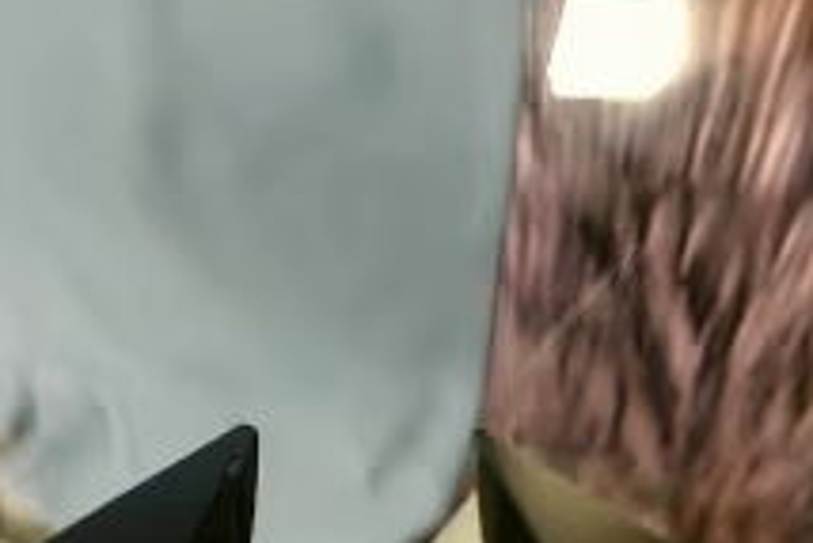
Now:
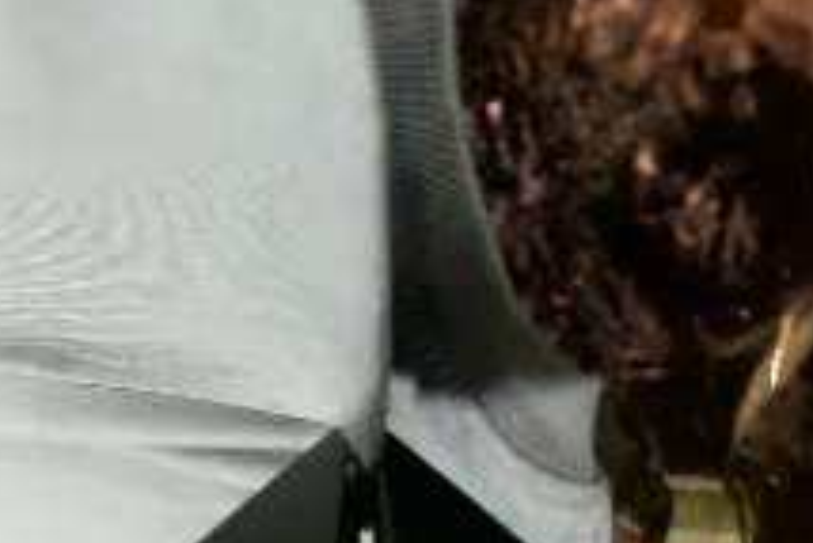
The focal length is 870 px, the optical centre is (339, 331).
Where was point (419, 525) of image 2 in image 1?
on the gripper
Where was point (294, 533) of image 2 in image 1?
on the gripper
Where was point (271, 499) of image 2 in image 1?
on the gripper
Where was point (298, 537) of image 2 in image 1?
on the gripper
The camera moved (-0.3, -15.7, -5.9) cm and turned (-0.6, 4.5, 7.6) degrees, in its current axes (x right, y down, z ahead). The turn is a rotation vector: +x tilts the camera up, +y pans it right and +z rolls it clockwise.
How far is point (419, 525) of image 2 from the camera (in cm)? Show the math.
In image 1: it moves with the camera, so can't triangulate
Depth by eye ~ 14.4 cm
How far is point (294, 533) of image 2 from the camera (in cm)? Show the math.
In image 1: it moves with the camera, so can't triangulate
Depth by eye ~ 13.9 cm
